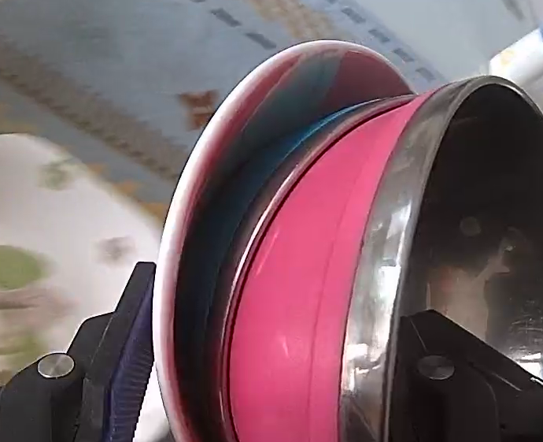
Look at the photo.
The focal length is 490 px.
How far away from the viewer does the spot at pixel (541, 50) sit? (in cm) Return JSON.
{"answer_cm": 59.5}

Report the depth value at the spot at pixel (496, 161). (in cm) Return JSON.
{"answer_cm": 14.0}

Measure the straight-line distance from the spot at pixel (541, 50) to the spot at pixel (316, 440). (in cm) Return JSON.
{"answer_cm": 70.5}

How far is it from the spot at pixel (143, 138) over to the spot at pixel (511, 259)? (in cm) Return JSON.
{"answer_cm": 26.4}

